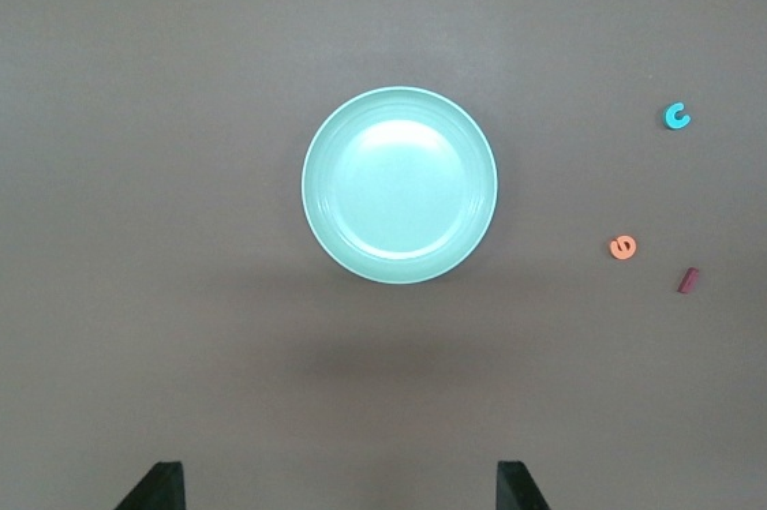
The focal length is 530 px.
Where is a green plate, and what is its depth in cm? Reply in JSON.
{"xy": [399, 186], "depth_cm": 55.4}
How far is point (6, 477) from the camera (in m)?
0.650
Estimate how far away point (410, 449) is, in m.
0.619
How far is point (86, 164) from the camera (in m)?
0.566
